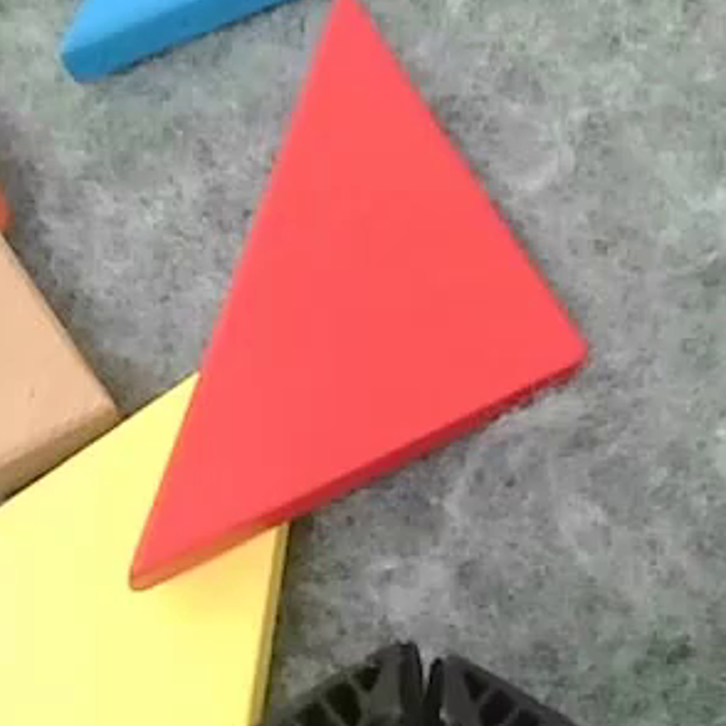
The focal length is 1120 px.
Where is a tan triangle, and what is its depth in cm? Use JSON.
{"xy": [13, 401], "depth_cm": 15.1}
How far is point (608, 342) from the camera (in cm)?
16.2
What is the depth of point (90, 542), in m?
0.143
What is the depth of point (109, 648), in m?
0.139
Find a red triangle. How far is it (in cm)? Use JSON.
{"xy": [386, 319], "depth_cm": 15.1}
